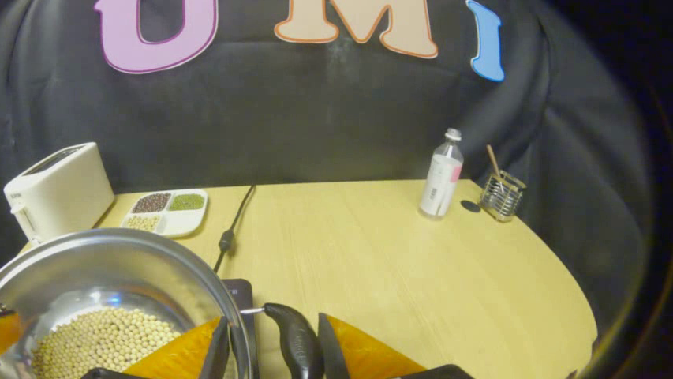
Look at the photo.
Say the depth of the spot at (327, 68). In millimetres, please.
about 464 millimetres

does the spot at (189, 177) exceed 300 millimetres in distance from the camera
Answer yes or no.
yes

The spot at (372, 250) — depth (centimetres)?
about 39.8 centimetres

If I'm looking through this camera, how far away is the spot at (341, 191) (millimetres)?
about 565 millimetres

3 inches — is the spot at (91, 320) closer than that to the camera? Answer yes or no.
no

